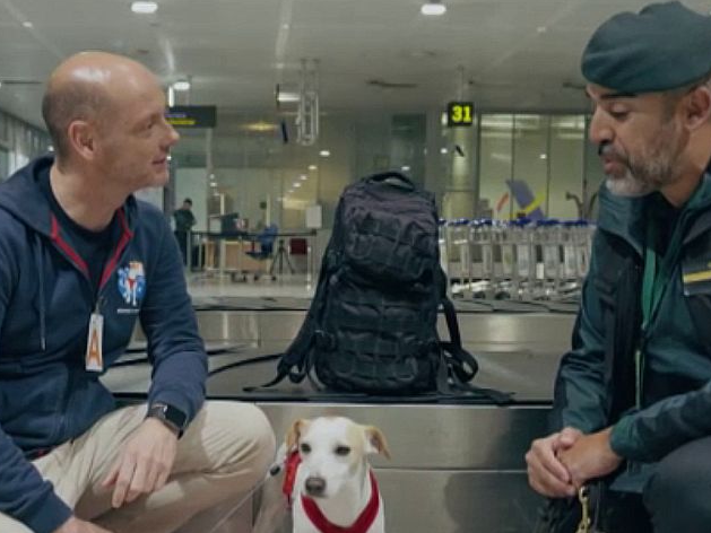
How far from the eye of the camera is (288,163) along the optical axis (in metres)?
29.5

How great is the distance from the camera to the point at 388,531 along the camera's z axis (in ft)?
8.78

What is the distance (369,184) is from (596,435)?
128 cm

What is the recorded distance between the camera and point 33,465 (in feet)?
6.71

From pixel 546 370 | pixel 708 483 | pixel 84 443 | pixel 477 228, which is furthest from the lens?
pixel 477 228

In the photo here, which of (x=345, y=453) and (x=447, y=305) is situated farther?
(x=447, y=305)

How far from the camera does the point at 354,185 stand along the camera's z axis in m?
3.15

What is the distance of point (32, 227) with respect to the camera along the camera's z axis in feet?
6.90

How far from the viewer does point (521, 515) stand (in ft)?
9.04

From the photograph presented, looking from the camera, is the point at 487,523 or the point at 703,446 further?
the point at 487,523

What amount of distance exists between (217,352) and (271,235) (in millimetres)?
17425

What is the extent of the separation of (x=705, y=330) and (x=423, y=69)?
61.2 feet

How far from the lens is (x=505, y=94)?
23286 millimetres

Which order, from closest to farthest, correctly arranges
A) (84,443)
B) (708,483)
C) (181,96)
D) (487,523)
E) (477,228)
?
(708,483) → (84,443) → (487,523) → (477,228) → (181,96)

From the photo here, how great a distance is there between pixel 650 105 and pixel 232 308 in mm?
5437

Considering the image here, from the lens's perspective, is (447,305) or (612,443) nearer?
(612,443)

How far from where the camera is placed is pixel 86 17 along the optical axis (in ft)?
50.2

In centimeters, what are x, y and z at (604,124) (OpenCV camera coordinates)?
(47, -27, 211)

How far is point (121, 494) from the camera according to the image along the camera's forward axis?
2.08 m

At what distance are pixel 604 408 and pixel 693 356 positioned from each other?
0.22 meters

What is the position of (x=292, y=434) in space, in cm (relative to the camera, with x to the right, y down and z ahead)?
(-14, 35, 220)

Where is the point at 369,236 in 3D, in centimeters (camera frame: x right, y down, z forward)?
(3, -8, 294)

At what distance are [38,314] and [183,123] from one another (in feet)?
57.9
